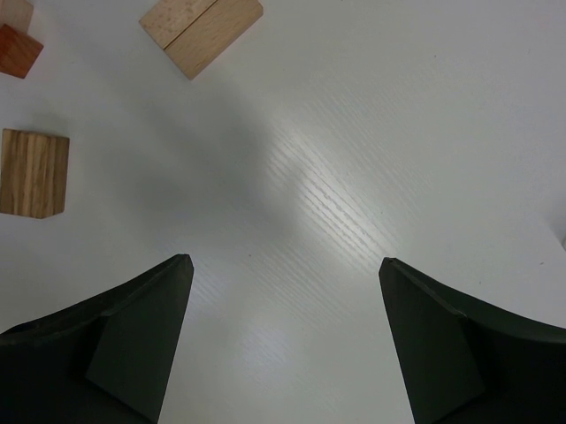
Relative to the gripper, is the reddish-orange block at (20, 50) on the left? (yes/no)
yes
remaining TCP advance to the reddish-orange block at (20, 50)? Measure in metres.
0.162 m forward.
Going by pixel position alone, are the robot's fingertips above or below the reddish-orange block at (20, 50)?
Below.
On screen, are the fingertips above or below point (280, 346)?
Above.
